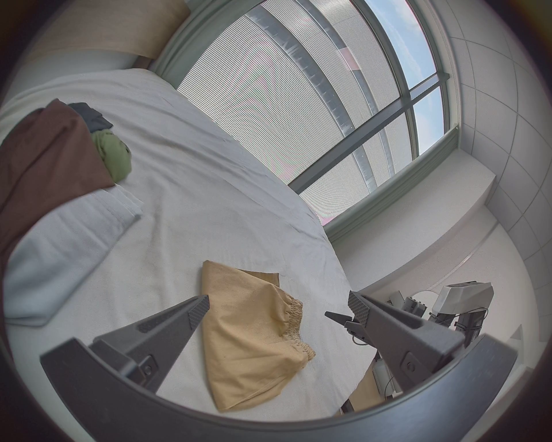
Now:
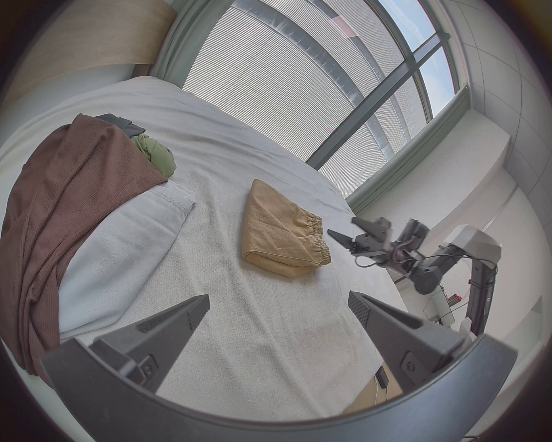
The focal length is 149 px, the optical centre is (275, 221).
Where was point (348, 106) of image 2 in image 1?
[338, 136]
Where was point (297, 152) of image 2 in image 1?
[281, 173]
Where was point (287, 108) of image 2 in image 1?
[277, 128]
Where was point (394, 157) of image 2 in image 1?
[376, 190]
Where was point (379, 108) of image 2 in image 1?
[368, 141]
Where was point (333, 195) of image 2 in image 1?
[310, 221]
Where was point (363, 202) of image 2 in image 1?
[339, 231]
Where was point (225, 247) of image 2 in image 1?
[162, 271]
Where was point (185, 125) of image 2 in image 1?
[162, 127]
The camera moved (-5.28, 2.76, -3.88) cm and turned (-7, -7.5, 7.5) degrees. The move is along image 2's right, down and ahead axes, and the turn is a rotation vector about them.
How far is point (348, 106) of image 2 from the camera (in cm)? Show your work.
Match in image 1: (338, 136)
Lens distortion: too large to triangulate
Estimated depth ≈ 111.2 cm
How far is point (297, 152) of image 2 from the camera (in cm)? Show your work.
Match in image 1: (281, 173)
Lens distortion: small
With the camera's turn undone = (281, 173) rotated by (7, 7.5, -7.5) degrees = (294, 150)
Disparity in x = 294 - 297 = -3 px, too small to triangulate
Estimated depth ≈ 142.7 cm
